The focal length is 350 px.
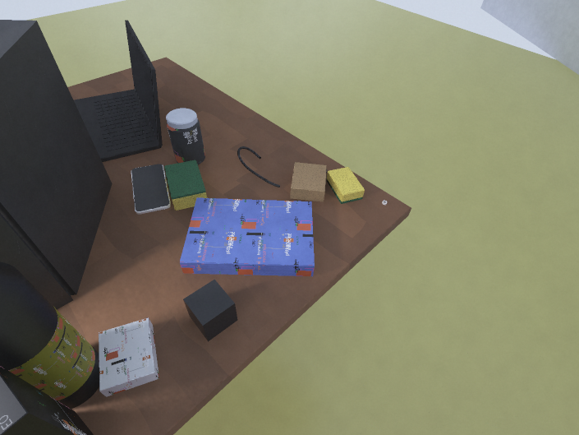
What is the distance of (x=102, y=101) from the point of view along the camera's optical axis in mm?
1011

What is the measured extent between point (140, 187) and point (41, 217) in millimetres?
268

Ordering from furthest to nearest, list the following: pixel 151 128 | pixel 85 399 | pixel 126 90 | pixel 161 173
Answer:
1. pixel 126 90
2. pixel 151 128
3. pixel 161 173
4. pixel 85 399

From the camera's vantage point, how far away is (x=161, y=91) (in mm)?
1088

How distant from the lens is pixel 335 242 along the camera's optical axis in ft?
2.32

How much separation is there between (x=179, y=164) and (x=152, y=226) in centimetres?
16.1

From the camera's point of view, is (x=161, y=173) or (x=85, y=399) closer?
(x=85, y=399)

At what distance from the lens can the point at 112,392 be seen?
497 mm

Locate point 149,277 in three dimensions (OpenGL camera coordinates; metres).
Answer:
(-0.254, -0.110, -0.637)

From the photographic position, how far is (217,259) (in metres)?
0.63

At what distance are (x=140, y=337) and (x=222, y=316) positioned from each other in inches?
4.98

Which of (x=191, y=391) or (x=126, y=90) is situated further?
(x=126, y=90)

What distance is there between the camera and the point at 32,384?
410mm

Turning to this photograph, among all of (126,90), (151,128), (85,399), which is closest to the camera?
(85,399)

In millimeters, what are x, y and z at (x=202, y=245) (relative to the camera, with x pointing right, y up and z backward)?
(-161, -52, -647)

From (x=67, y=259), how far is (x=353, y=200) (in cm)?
56.3

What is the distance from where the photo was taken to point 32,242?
503 millimetres

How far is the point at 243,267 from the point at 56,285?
11.65 inches

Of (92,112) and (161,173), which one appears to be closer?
(161,173)

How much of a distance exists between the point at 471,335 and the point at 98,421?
1.55 metres

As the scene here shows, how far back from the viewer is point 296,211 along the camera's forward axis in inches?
28.12

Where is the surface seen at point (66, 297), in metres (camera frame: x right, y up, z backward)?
(-0.371, -0.133, -0.584)

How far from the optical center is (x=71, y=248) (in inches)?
23.71
